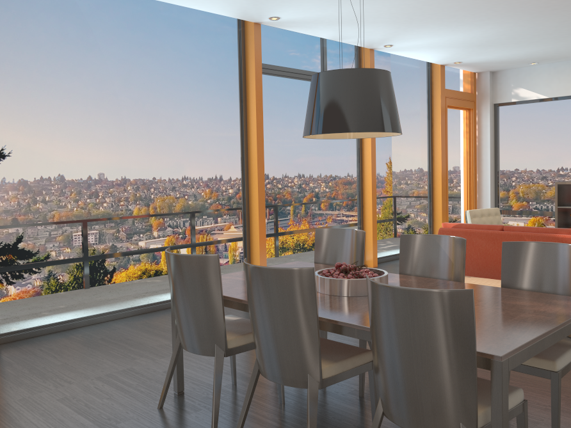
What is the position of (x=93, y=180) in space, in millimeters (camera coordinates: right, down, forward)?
(-1832, -318, 5391)

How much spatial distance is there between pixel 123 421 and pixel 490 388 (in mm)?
2034

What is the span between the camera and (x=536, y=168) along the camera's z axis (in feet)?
32.6

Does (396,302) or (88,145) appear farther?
(88,145)

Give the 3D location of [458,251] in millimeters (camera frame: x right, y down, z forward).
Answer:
(1094, 238, 3609)

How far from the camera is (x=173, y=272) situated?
3.18 meters

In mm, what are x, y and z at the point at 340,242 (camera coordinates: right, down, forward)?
(421, 213, 4329)

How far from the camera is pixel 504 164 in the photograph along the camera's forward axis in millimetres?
10334

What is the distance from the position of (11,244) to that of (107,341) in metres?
1.19

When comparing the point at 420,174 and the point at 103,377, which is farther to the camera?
the point at 420,174

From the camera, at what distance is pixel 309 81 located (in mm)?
7474

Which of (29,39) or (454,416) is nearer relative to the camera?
(454,416)

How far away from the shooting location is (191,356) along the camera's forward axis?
14.5 feet

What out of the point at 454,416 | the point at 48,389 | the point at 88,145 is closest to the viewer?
the point at 454,416

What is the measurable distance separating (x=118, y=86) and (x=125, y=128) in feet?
1.36

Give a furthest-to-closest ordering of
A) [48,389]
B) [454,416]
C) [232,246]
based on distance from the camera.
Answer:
[232,246] → [48,389] → [454,416]

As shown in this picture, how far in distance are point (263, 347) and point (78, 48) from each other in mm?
3764

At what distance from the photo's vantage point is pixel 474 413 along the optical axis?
6.94 ft

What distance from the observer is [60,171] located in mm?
5156

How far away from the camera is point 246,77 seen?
6646 millimetres

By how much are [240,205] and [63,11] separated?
2798mm

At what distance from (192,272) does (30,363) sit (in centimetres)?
204

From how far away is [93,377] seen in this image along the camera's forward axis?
157 inches
